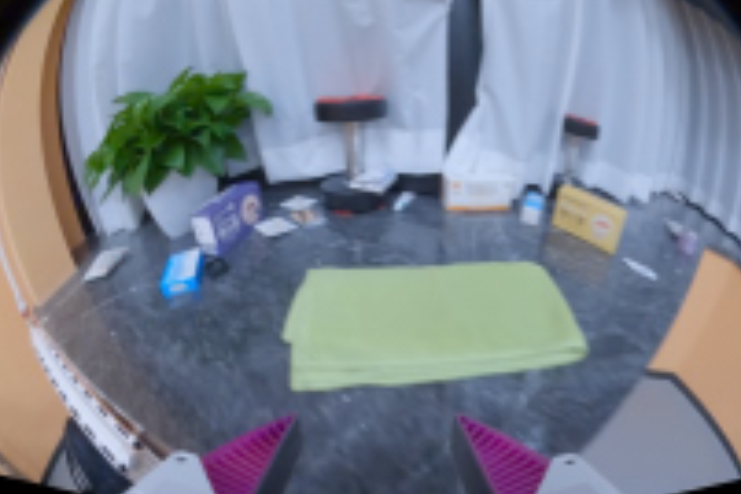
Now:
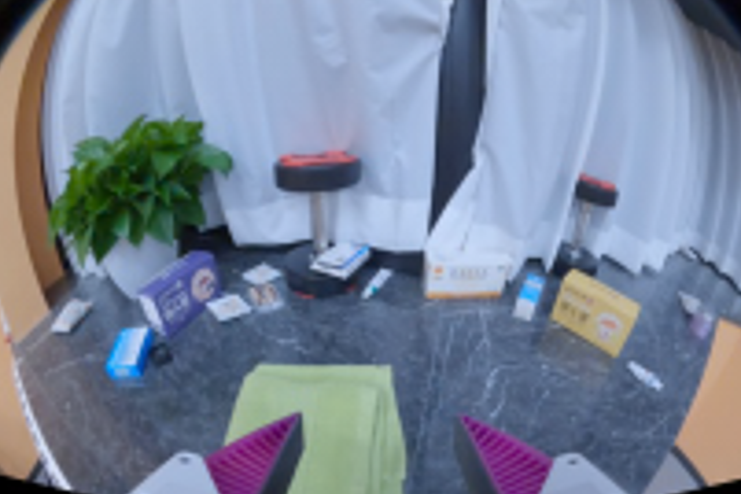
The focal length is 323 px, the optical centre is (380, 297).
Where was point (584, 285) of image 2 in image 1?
[578, 195]
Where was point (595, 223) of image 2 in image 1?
[583, 155]
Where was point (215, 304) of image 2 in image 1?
[262, 225]
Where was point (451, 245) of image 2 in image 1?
[464, 167]
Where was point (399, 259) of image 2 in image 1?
[421, 182]
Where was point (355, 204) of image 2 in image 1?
[380, 138]
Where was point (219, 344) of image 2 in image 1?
[273, 253]
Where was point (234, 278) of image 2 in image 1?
[273, 208]
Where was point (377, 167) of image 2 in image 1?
[400, 105]
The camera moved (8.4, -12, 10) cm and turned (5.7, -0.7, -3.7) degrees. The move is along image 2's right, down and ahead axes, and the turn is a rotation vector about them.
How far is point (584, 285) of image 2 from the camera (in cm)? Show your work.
Same point in image 1: (578, 195)
Lens distortion: too large to triangulate
Estimated depth ≈ 52.3 cm
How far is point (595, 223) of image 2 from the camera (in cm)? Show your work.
Same point in image 1: (583, 155)
Lens distortion: too large to triangulate
Estimated depth ≈ 72.6 cm
